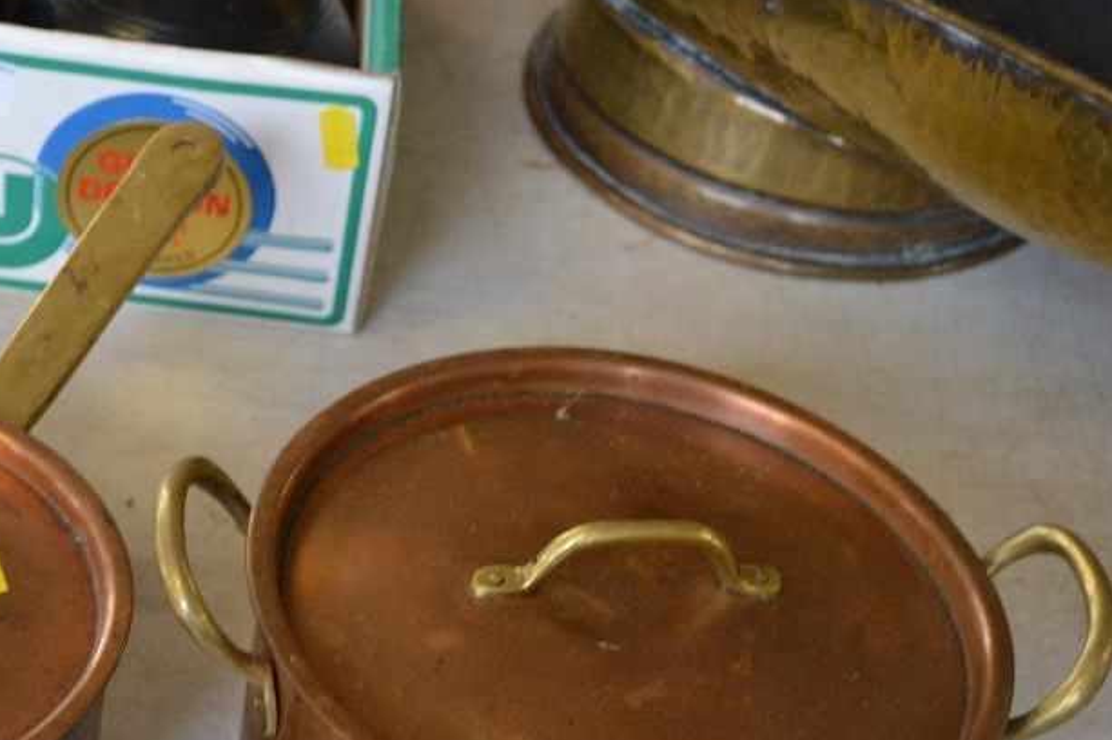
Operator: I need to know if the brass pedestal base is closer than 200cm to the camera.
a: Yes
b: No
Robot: a
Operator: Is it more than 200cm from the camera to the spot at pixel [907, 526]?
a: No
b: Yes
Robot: a
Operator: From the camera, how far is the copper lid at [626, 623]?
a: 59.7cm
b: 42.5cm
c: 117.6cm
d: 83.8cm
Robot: d
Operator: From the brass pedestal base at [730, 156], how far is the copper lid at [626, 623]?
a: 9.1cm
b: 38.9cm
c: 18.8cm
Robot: b
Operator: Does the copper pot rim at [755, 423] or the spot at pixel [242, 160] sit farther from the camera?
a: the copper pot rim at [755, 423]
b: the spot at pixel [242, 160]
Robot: b
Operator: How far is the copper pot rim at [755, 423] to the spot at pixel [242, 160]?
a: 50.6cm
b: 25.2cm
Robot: b
